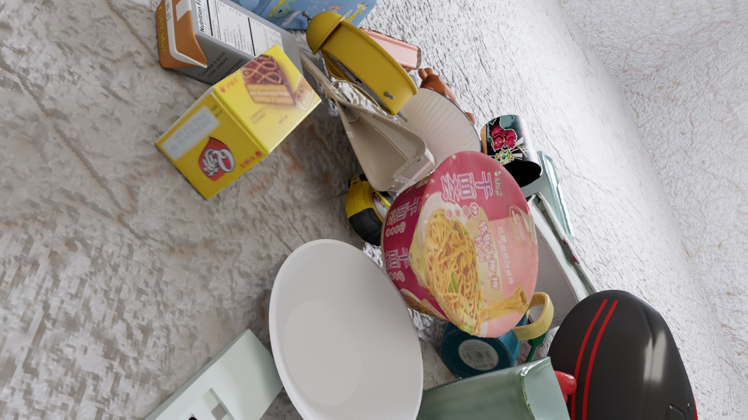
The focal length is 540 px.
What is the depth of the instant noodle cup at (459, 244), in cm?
53.6
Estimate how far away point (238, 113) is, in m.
0.402
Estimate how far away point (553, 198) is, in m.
0.909
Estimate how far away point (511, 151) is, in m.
0.878
